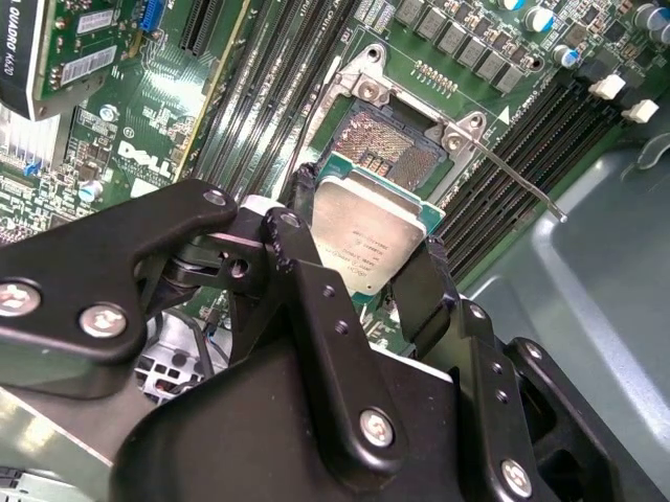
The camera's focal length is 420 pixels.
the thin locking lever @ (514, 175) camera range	7.8 inches
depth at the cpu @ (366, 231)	5.8 inches
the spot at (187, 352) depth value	12.1 inches
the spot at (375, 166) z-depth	8.0 inches
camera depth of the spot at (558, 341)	7.0 inches
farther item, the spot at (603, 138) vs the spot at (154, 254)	the spot at (603, 138)
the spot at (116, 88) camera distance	7.3 inches
